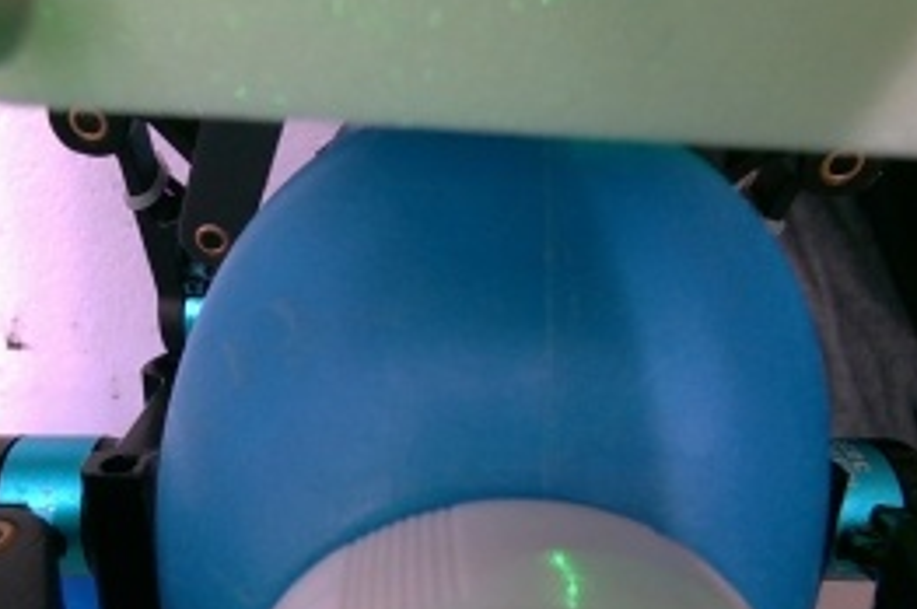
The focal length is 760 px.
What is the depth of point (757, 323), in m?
0.079
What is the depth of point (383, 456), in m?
0.075
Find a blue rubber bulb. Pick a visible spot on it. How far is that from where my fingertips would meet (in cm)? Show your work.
Where the fingertips would meet: pixel (429, 425), depth ≈ 11.2 cm
Blue rubber bulb: pixel (505, 323), depth ≈ 7.5 cm
Ahead = object depth - fingertip depth = 7.5 - 11.2 = -3.7 cm
Right of the fingertips ≈ 0.4 cm
Down from the fingertips ≈ -1.2 cm
Total distance = √(ahead² + right² + down²) = √((-3.7)² + 0.4² + (-1.2)²) = 3.9 cm
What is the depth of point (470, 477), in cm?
7.4
